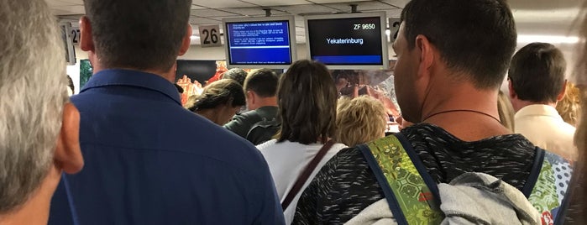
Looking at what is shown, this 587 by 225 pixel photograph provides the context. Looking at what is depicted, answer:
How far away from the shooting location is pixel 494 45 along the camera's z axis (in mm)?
1147

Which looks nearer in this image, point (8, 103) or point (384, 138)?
point (8, 103)

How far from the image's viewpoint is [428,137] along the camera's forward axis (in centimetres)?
105

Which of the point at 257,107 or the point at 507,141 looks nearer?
the point at 507,141

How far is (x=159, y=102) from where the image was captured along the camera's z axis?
1.25 metres

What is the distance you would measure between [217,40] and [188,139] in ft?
23.1

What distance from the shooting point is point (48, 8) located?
531mm

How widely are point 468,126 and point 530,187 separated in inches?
6.8

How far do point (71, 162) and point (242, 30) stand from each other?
6127 mm

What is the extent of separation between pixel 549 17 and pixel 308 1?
4492mm

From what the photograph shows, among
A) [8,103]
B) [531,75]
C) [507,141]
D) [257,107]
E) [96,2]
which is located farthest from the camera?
[257,107]

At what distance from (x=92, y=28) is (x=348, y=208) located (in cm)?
74

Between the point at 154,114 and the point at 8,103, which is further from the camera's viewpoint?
the point at 154,114

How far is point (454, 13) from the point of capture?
1.14 meters

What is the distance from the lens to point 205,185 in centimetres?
120

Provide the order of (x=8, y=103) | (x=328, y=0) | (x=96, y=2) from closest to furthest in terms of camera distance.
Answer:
1. (x=8, y=103)
2. (x=96, y=2)
3. (x=328, y=0)

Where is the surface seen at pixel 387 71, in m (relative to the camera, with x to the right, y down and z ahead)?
(1.89, -0.82, 10.61)

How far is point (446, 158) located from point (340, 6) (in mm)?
6425

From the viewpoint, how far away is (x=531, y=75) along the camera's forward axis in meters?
2.34

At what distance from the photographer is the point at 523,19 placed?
2.89 m

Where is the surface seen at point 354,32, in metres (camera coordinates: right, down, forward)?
(0.68, -0.89, 5.88)

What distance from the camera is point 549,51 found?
221 cm

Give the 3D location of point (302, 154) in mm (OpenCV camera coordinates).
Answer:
(40, 186, 2318)
